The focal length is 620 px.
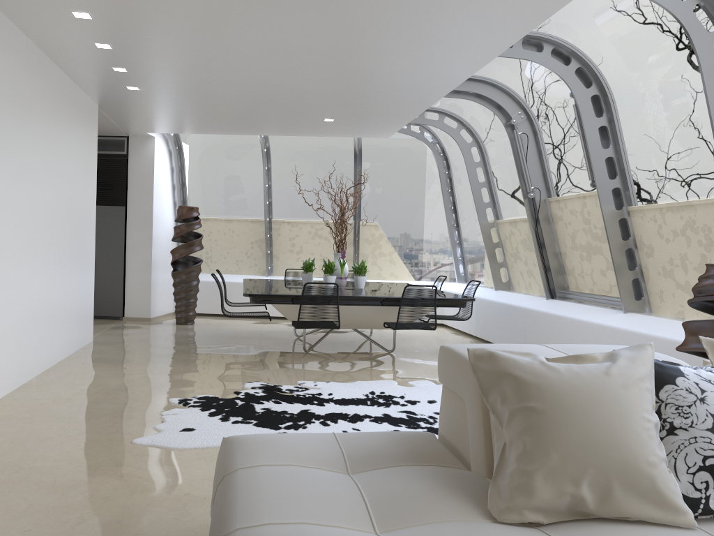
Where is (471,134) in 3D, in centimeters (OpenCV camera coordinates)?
(162, -190, 879)

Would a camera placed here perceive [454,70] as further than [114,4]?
Yes

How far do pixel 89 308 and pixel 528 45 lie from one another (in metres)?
5.72

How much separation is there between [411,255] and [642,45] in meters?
6.21

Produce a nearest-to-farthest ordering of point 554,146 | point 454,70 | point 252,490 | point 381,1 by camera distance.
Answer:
point 252,490 < point 381,1 < point 454,70 < point 554,146

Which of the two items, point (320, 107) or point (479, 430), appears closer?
point (479, 430)

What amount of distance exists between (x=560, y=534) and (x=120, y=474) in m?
2.43

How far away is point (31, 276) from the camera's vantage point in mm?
5389

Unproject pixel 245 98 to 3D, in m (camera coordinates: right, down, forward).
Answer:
(-1.26, -1.91, 6.98)

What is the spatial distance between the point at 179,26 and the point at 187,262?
5.49 metres

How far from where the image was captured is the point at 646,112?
535 centimetres

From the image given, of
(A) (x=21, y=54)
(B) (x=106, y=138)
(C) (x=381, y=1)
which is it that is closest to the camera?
(C) (x=381, y=1)

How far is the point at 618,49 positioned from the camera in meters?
5.29

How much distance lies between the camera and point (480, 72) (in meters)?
6.87

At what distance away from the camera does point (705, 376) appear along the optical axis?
199 centimetres

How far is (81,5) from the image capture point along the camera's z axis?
4.38 m

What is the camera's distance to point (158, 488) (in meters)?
3.11

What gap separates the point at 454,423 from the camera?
2.47 metres

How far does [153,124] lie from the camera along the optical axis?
8.69 meters

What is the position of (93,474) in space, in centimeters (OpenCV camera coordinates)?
(-139, 109, 327)

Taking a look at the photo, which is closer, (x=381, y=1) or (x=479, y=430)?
(x=479, y=430)

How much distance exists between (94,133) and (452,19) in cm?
492

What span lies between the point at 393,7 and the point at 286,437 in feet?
10.2
